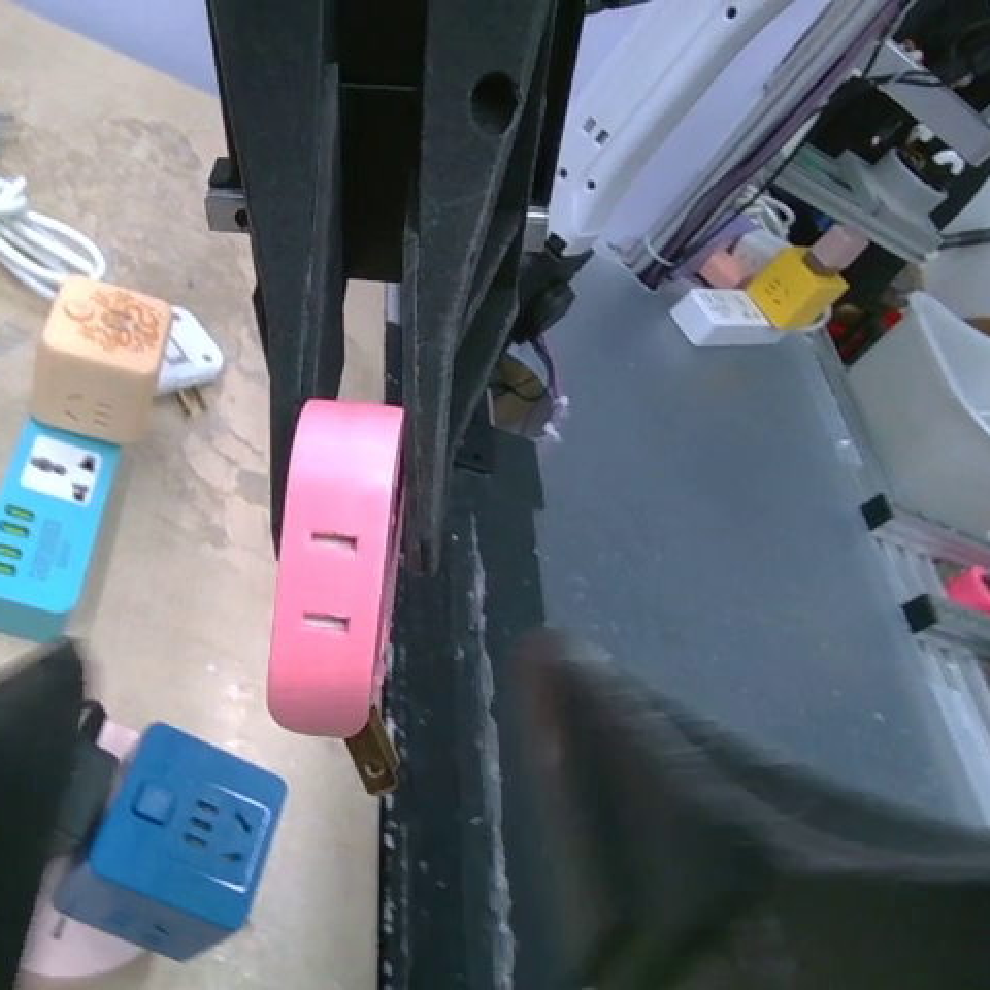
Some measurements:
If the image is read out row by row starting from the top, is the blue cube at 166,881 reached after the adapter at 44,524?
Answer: yes
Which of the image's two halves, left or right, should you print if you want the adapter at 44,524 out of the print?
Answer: right
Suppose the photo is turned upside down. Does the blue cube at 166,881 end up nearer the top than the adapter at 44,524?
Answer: yes
